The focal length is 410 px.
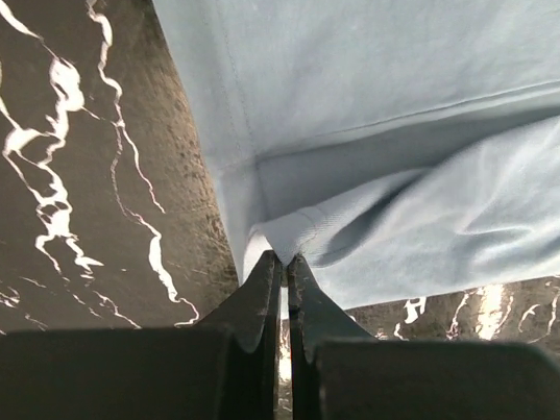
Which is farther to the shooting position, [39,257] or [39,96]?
[39,257]

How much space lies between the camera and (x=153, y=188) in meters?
0.20

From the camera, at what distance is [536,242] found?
0.23m

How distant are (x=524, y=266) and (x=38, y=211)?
0.874 ft

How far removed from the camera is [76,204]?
198 mm

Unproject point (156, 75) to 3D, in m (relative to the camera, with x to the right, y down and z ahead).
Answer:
(-0.050, -0.055, 0.166)

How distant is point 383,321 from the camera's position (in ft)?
0.86

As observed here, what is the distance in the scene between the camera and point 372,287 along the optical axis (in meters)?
0.24

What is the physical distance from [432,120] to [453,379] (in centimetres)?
17.2

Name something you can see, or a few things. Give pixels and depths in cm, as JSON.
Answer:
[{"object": "grey-blue t-shirt", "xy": [415, 110], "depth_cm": 18.2}]

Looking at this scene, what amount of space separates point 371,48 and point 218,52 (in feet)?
0.20

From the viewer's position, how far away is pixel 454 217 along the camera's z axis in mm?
212

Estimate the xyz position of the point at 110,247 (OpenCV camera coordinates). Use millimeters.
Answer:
(-89, 20, 214)

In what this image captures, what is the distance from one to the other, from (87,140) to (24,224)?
0.198ft

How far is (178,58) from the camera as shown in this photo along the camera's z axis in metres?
0.16

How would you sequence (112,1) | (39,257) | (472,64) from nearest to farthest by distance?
(112,1) < (472,64) < (39,257)

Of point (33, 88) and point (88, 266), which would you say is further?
point (88, 266)

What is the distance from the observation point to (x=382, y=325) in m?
0.27
